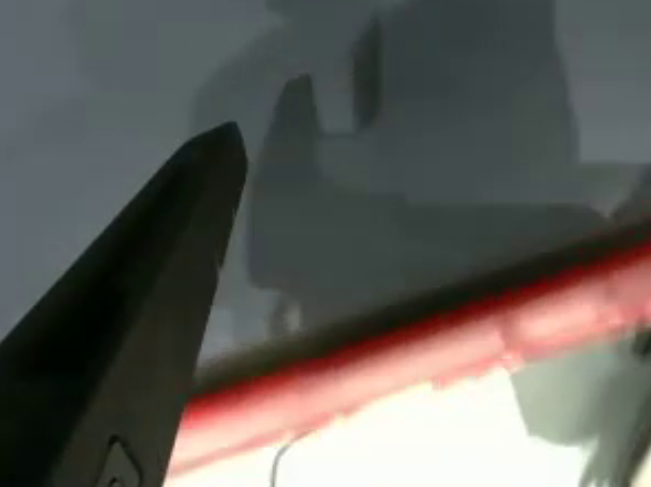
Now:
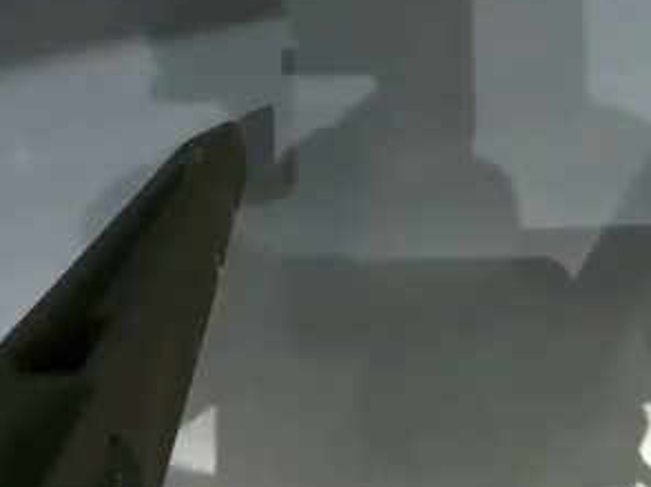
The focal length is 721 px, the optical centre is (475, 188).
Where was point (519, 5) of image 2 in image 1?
out of view
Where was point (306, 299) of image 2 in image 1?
out of view
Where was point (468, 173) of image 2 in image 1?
out of view
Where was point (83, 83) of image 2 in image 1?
out of view
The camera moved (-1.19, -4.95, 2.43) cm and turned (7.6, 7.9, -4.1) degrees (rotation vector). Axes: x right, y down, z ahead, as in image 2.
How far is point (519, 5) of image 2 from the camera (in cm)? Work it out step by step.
Match in image 1: out of view, so can't triangulate
Estimated depth ≈ 15.4 cm
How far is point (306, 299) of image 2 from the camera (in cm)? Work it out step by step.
Match in image 1: out of view, so can't triangulate
Estimated depth ≈ 13.8 cm
